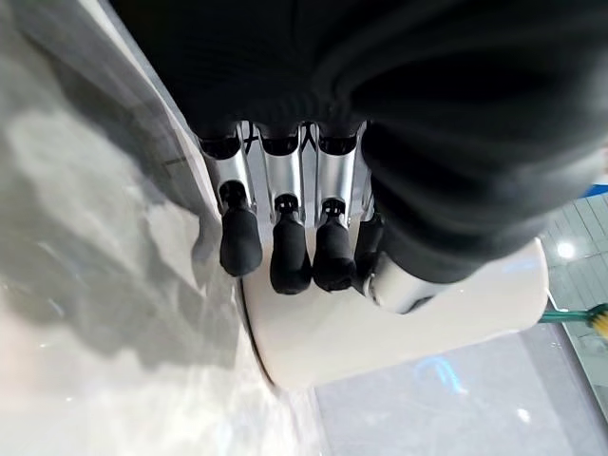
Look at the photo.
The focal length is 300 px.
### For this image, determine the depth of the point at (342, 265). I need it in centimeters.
13.3

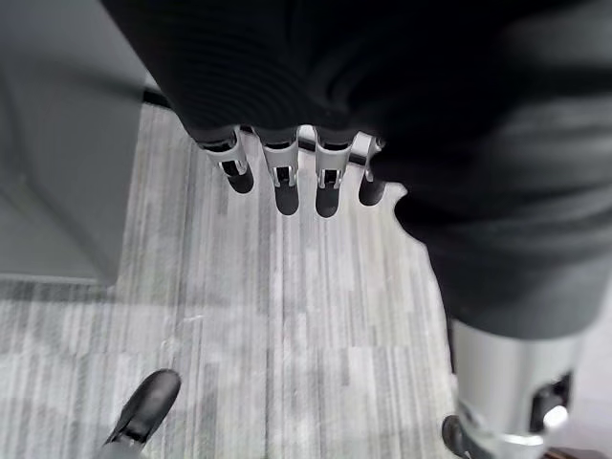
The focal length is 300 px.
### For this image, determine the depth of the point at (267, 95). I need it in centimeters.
7.1

